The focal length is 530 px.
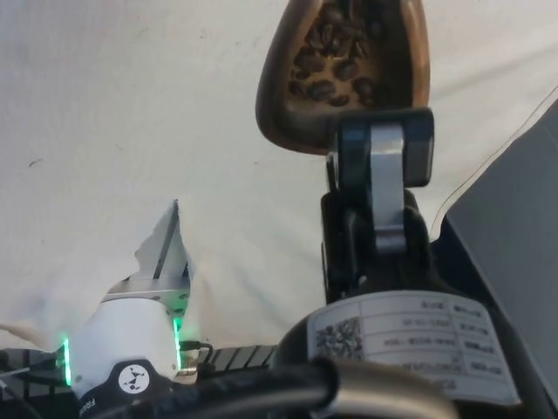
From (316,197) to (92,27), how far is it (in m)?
0.349

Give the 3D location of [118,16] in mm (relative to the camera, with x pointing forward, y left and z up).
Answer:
(426, 129, 161)

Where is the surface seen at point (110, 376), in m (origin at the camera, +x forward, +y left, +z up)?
(0.666, 0.212, -0.197)

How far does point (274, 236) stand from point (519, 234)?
0.886 meters

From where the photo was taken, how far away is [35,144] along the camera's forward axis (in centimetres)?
50.3

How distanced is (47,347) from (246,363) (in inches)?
17.11

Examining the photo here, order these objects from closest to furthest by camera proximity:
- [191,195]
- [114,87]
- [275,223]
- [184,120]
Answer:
[114,87] → [184,120] → [191,195] → [275,223]

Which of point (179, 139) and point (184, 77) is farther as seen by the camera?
point (179, 139)

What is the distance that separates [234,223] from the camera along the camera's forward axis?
0.686 meters

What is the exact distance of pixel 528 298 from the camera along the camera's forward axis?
1.346m

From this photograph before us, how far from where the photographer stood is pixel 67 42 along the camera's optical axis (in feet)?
1.417

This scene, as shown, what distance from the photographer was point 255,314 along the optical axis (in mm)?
896

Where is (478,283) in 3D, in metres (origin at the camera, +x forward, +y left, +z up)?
(1.477, -0.547, -0.178)

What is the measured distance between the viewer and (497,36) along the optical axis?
55.5 centimetres

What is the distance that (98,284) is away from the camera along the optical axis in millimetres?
684

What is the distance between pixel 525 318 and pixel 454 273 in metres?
0.244

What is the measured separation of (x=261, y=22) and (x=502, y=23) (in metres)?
0.255

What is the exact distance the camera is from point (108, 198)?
0.586 meters

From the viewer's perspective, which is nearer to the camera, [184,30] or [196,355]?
[184,30]

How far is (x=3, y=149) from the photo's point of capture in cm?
49.8

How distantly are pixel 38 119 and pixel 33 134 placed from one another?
0.020 meters

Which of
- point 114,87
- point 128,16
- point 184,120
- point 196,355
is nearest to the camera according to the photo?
point 128,16

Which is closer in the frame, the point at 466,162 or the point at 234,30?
the point at 234,30
